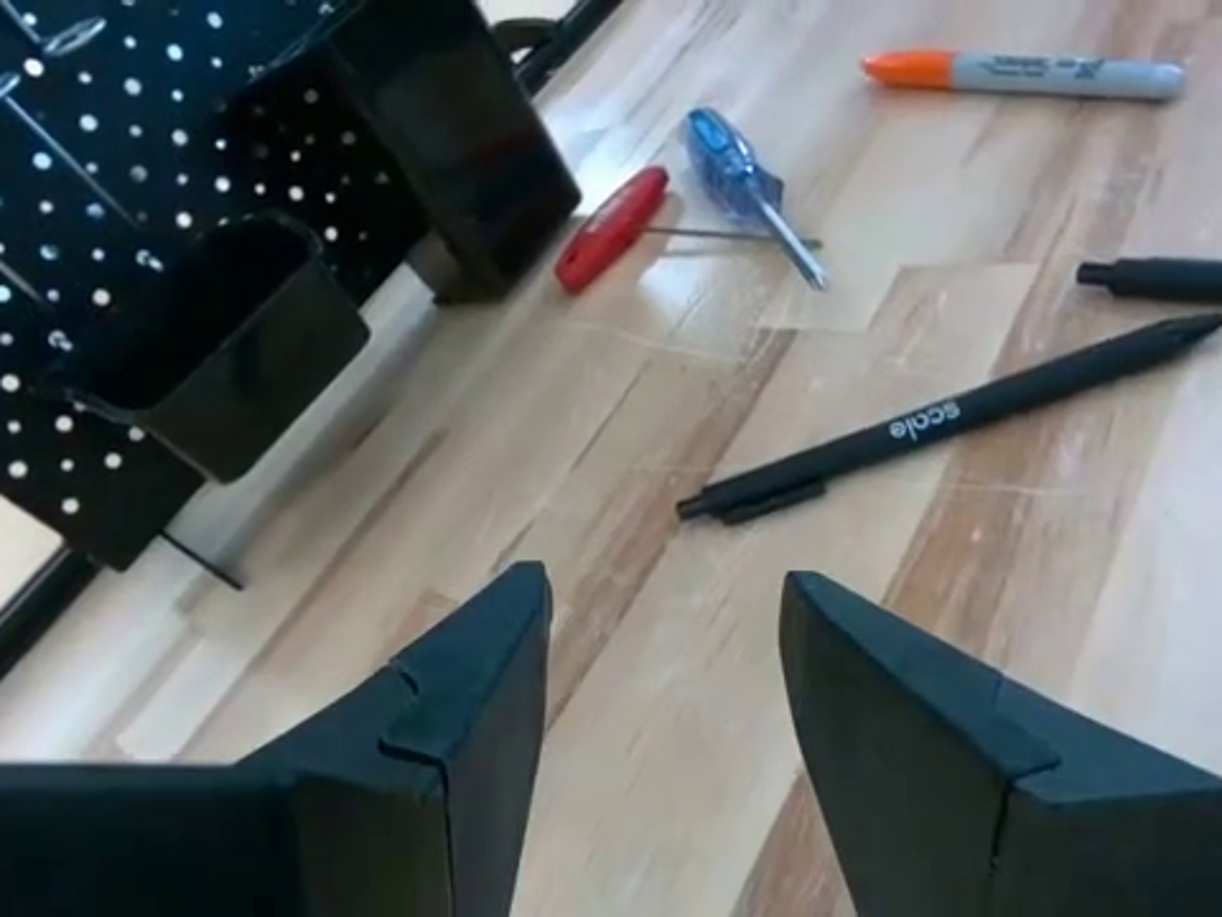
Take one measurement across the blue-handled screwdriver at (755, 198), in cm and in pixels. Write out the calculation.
True span ≈ 2.5 cm
Opposite edges: (731, 218), (779, 181)
Apparent span = √((779 − 731)² + (218 − 181)²) = 61 px
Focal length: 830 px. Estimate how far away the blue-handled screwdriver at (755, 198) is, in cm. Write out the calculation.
Depth = focal length × true span ÷ apparent span = 830 × 2.5 ÷ 61 = 34.0 cm
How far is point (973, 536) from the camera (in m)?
0.204
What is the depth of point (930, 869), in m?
0.067
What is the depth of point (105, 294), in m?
0.359
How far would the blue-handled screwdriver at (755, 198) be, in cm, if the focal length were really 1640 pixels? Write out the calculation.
Depth = focal length × true span ÷ apparent span = 1640 × 2.5 ÷ 61 = 67.2 cm
